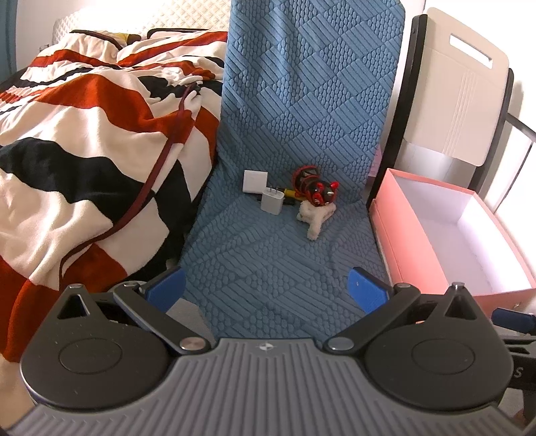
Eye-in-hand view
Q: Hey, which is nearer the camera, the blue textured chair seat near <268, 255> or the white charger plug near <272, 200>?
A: The nearer one is the blue textured chair seat.
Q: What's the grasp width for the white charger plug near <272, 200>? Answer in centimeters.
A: Probably around 5 centimeters.
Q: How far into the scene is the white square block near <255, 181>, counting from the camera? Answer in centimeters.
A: 56 centimeters or so.
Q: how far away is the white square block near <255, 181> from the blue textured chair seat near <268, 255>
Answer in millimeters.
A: Close to 188 millimeters.
